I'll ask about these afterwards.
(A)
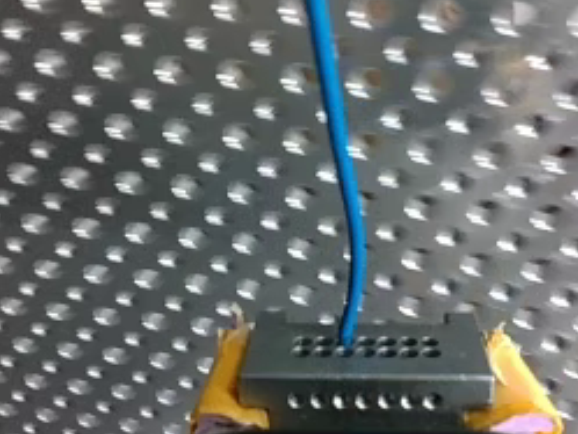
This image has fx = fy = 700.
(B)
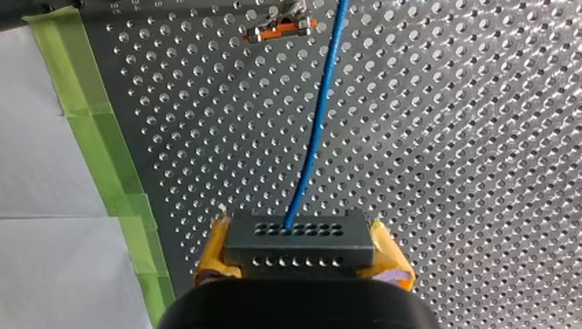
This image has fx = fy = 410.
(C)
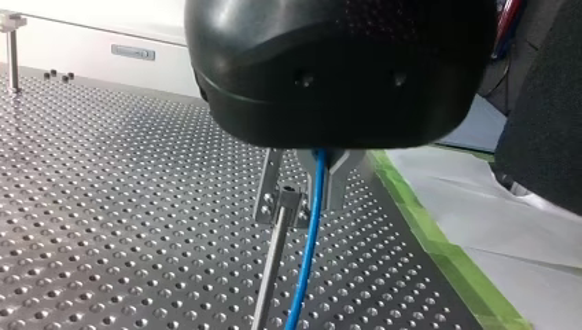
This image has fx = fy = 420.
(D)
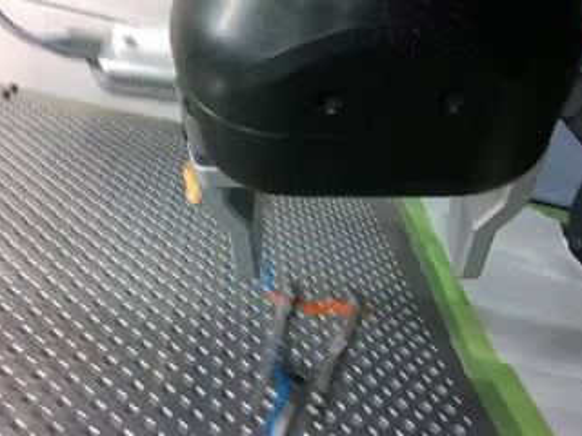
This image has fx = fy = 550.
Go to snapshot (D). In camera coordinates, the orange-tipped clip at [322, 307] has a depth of 49.3 cm.
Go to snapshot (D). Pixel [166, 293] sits 46.0 cm from the camera.
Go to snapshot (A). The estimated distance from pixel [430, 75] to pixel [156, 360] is 16.3 cm.
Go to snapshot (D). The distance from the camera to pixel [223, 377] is 39.1 cm.
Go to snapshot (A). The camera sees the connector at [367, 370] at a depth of 11.2 cm.
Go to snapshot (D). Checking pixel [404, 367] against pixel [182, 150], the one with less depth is pixel [404, 367].
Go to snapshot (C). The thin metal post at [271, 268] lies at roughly 22.7 cm from the camera.
